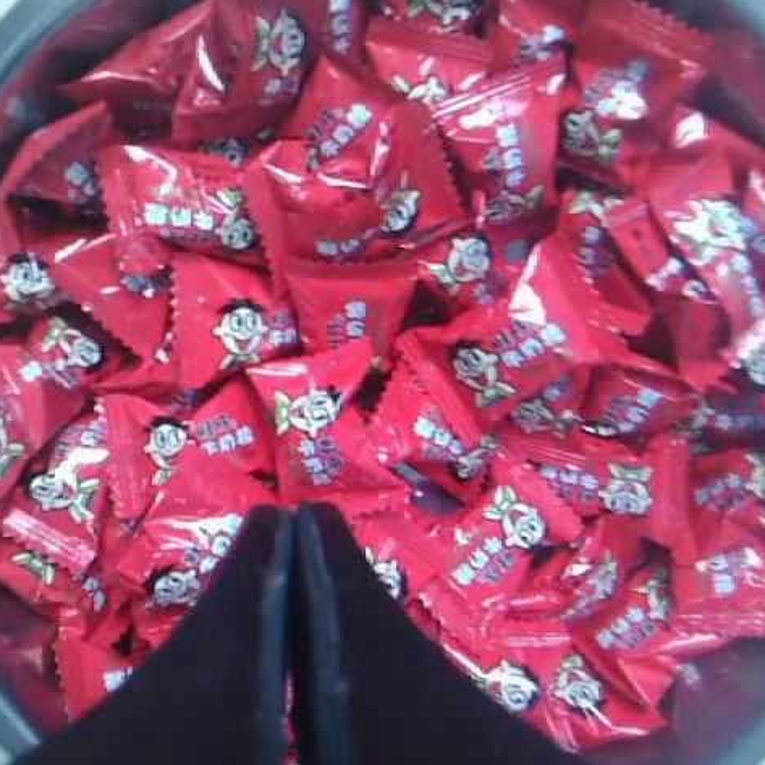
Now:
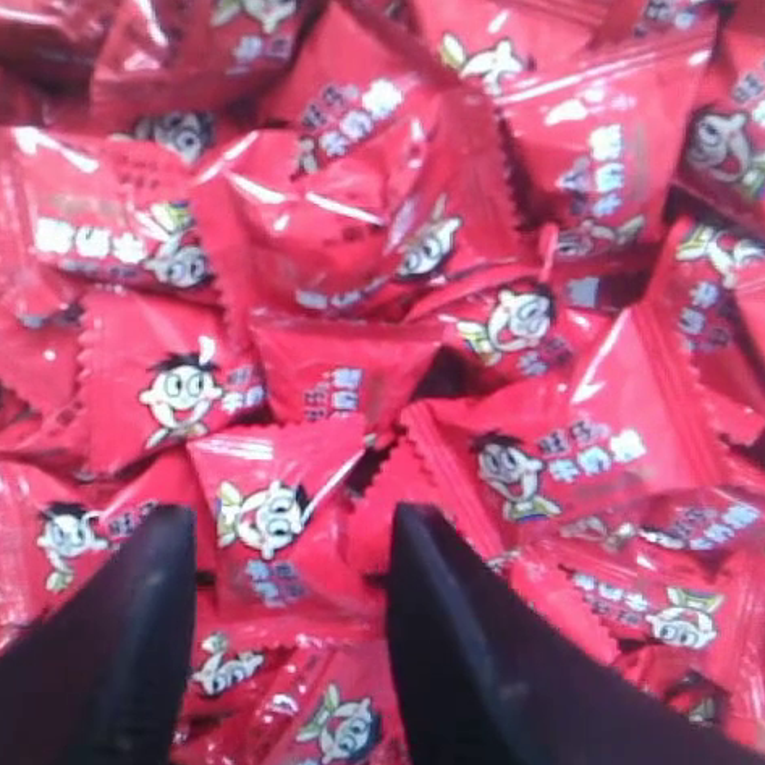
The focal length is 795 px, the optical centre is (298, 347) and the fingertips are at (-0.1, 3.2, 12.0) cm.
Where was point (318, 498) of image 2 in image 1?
[345, 394]
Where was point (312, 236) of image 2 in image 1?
[324, 200]
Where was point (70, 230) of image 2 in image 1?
[165, 209]
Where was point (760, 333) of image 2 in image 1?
[630, 253]
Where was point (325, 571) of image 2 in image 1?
[355, 448]
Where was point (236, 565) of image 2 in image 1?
[291, 446]
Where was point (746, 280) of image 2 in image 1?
[614, 216]
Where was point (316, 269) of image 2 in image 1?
[328, 224]
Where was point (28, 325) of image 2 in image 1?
[131, 289]
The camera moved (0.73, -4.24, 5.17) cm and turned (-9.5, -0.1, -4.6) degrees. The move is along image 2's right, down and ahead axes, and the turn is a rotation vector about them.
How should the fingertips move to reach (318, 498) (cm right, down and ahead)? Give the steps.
In image 1: (345, 394)
Lens distortion: small
Without the rotation = (345, 394) rotated by (9.5, 0.1, 4.6) degrees = (348, 266)
Parallax in y = 266 − 498 = -232 px
Pixels from centre = 266 − 347 = -81 px
Depth = (focal length × move down − pixels from centre × move ahead) / parallax = (795 × (-4.24) − (-81) × 5.17) / (-232) = (-3370.8 − (-418.77)) / (-232) = -2952.03 / (-232) = 12.7 cm
Right of the camera = (x − centre x) × depth / focal length = (318 − 298) × 12.7 / 795 = 0.3 cm
Down from the camera = (y − centre y) × depth / focal length = (498 − 347) × 12.7 / 795 = 2.4 cm
Offset = (right, down, depth) − fingertips = (0.3, 2.4, 12.7) − (-0.1, 3.2, 12.0) = (0.4, -0.8, 0.7) cm
Between the fingers? maybe
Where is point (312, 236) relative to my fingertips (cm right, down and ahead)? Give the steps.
In image 1: (324, 200)
Lens distortion: small
Without the rotation = (324, 200) rotated by (9.5, 0.1, 4.6) degrees = (344, 61)
Parallax in y = 61 − 236 = -175 px
Pixels from centre = 61 − 347 = -286 px
Depth = (focal length × move down − pixels from centre × move ahead) / parallax = (795 × (-4.24) − (-286) × 5.17) / (-175) = (-3370.8 − (-1478.62)) / (-175) = -1892.18 / (-175) = 10.8 cm
Right of the camera = (x − centre x) × depth / focal length = (312 − 298) × 10.8 / 795 = 0.2 cm
Down from the camera = (y − centre y) × depth / focal length = (236 − 347) × 10.8 / 795 = -1.5 cm
Offset = (right, down, depth) − fingertips = (0.2, -1.5, 10.8) − (-0.1, 3.2, 12.0) = (0.3, -4.7, -1.2) cm
Between the fingers? no
